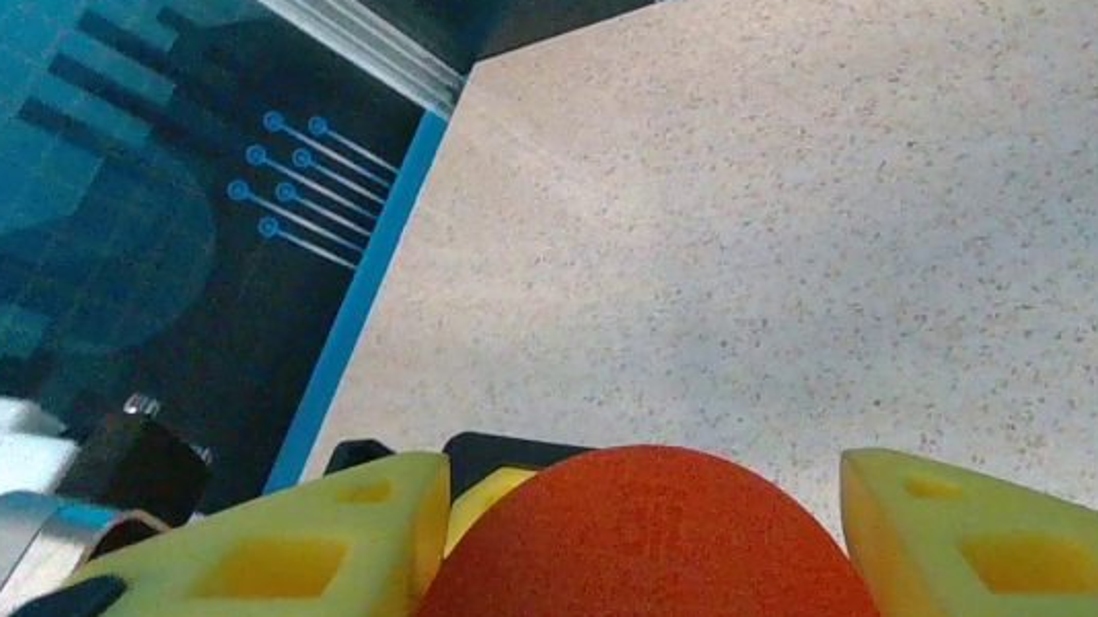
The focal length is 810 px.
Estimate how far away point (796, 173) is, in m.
0.463
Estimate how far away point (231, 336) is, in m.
0.714
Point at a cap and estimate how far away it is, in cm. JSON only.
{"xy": [648, 576], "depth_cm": 8.2}
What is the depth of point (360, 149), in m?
0.820
